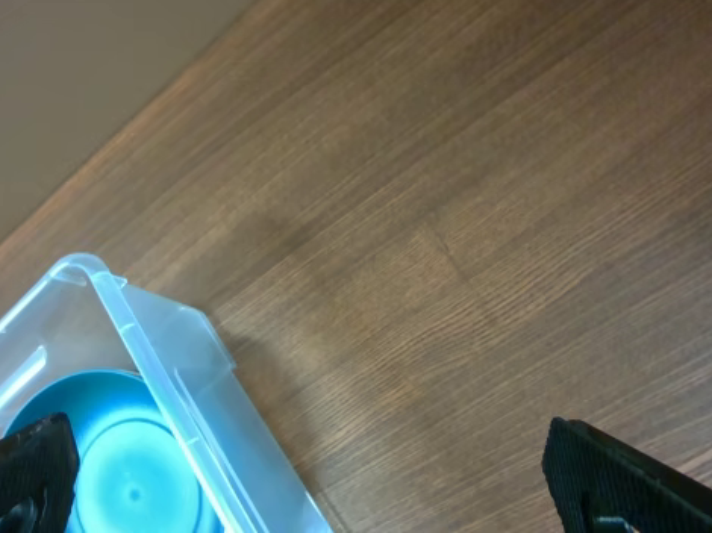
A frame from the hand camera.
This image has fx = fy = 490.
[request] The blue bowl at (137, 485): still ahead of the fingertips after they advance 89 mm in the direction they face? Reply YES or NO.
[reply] YES
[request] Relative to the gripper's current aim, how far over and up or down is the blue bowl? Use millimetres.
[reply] left by 146 mm and down by 247 mm
